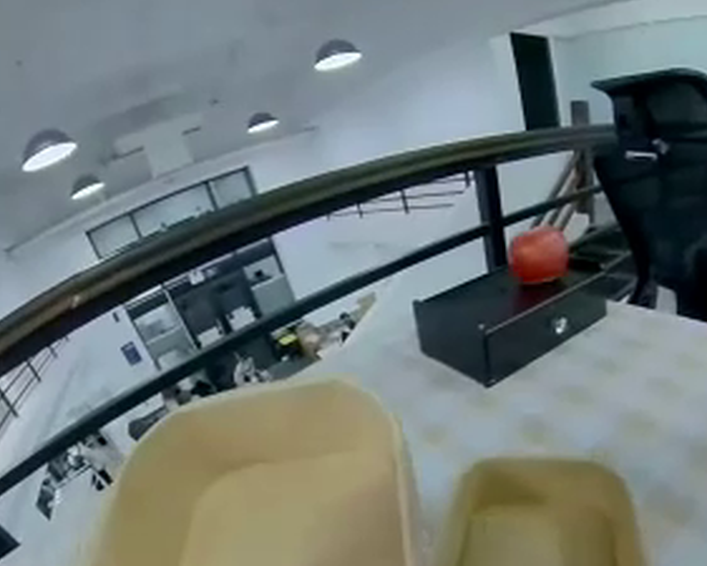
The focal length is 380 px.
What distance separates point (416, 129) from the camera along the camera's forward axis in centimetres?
545.3

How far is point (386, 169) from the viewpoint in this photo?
2.805 feet

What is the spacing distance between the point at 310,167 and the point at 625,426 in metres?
7.411

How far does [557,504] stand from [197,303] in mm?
7903

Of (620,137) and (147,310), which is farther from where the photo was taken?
(147,310)

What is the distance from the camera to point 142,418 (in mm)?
6467

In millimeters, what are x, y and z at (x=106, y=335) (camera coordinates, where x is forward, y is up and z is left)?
(6424, -710, 4453)

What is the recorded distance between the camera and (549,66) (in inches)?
174.50

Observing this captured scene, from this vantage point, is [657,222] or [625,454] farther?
[657,222]

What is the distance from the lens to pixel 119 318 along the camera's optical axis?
6614mm

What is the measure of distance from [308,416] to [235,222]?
24.16 inches

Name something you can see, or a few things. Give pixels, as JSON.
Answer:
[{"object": "held container", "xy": [242, 534]}]

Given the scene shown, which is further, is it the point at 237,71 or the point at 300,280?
the point at 300,280

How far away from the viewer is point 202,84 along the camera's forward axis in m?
5.373

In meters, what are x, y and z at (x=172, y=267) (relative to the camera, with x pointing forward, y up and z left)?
(0.665, 0.037, 0.315)

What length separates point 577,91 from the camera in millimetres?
4453

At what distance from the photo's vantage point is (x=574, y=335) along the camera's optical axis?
45.5cm

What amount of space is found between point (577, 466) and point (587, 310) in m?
0.320
